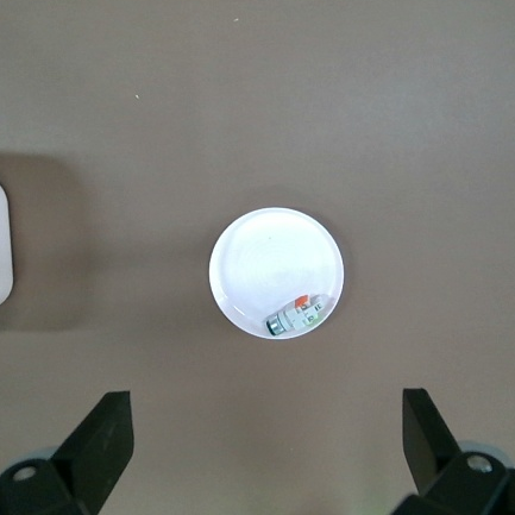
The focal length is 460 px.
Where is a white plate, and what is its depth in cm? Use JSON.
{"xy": [277, 271], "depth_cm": 64.0}
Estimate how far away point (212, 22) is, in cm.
60.0
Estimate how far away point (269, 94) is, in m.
0.61
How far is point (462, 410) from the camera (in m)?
0.66
